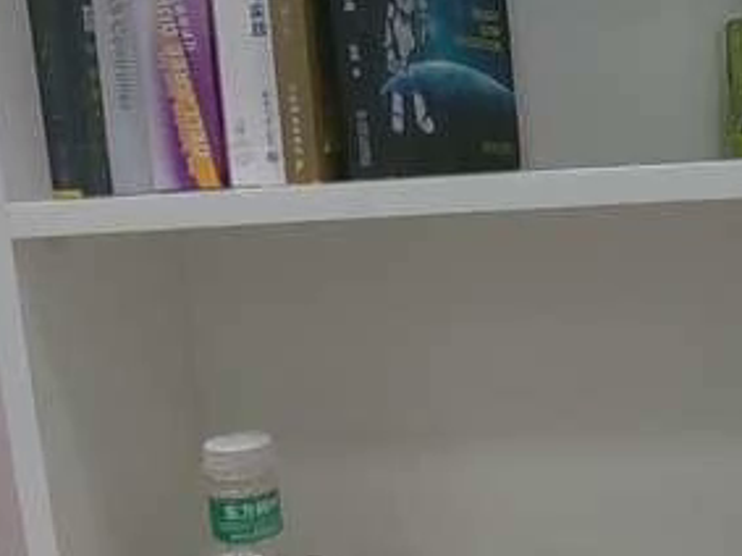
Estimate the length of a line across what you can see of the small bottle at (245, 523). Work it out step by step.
True size ~ 3.7 cm
Endpoints: (211, 523), (281, 523)
Apparent size = 281 - 211 = 70 px
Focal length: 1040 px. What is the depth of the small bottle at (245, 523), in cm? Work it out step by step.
Distance = focal length * true size / apparent size = 1040 * 3.7 / 70 = 55.0 cm
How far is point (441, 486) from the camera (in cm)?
75.7
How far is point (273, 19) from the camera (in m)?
0.516
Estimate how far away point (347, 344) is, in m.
0.741
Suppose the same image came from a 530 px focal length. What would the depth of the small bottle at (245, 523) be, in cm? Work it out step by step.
Distance = focal length * true size / apparent size = 530 * 3.7 / 70 = 28.0 cm
